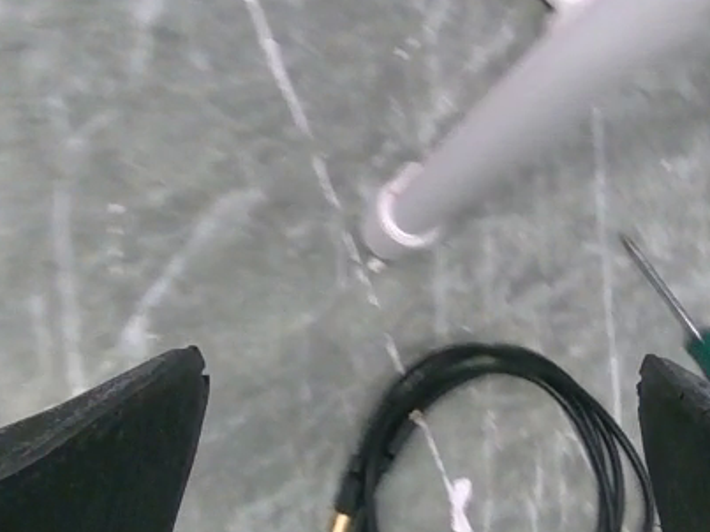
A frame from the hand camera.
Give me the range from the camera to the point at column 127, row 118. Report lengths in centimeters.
38.4 cm
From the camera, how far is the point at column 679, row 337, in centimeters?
43.6 cm
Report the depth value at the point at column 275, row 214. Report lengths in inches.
15.5 in
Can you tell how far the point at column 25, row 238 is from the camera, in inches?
14.3 in
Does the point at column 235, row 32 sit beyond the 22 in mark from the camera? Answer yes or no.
no
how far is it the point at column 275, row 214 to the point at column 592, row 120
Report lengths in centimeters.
20.3 cm
